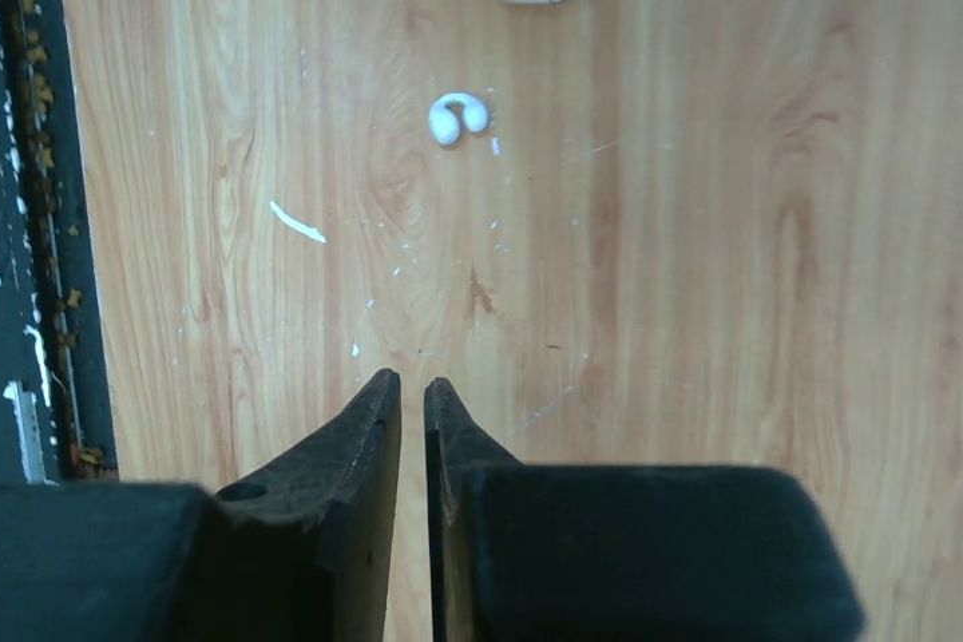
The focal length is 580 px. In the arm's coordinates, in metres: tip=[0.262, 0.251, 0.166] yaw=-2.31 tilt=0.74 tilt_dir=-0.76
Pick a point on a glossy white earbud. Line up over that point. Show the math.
Glossy white earbud: at (442, 117)
Spot straight below the gripper: (422, 312)
Error right in the picture ≈ 0.011 m
Error up in the picture ≈ 0.095 m
Picture right, in the arm's axes = (cos(yaw), sin(yaw)) = (cos(-2.31), sin(-2.31)) = (-0.674, -0.739)
Picture up, in the arm's axes = (-sin(yaw), cos(yaw)) = (0.739, -0.674)
Move = error right × picture right + error up × picture up = 0.011 × (-0.674, -0.739) + 0.095 × (0.739, -0.674) = (0.063, -0.072) m
Goal = tip + move = (0.262, 0.251) + (0.063, -0.072) = (0.325, 0.179) m
Length of the move = √(0.063² + (-0.072)²) = 0.096 m
Lined up before moving (within 0.02 m)? 0.096 ≥ 0.02, so no
